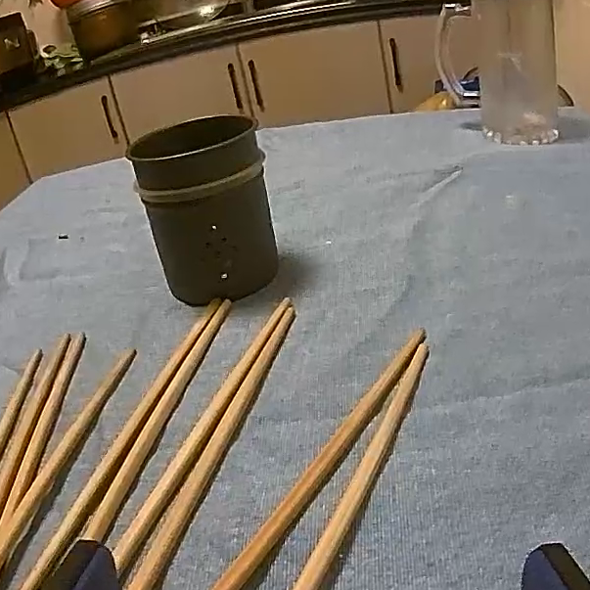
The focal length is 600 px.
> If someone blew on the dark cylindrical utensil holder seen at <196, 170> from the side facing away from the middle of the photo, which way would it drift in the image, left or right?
right
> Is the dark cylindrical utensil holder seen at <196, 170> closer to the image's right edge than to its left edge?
no
